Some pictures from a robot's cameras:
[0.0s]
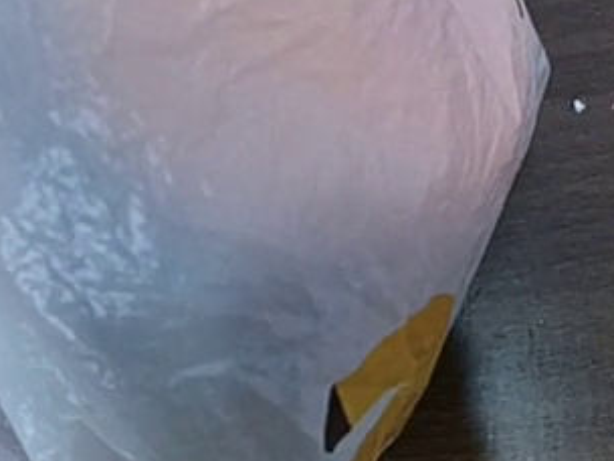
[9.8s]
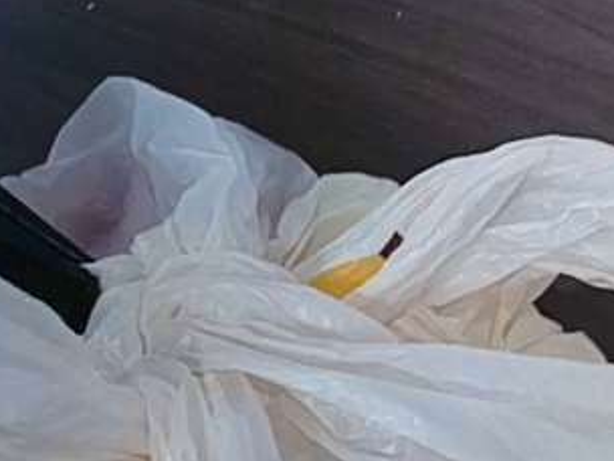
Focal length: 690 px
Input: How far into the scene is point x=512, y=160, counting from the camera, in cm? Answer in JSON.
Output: {"value_cm": 14.1}
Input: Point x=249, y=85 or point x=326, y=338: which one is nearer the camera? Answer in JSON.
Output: {"value": "point x=326, y=338"}
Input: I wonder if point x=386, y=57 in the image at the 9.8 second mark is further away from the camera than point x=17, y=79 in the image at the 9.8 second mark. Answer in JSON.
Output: {"value": false}
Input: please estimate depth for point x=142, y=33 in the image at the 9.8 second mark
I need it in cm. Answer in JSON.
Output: {"value_cm": 37.8}
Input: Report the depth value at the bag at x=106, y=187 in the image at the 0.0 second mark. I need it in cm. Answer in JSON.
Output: {"value_cm": 7.2}
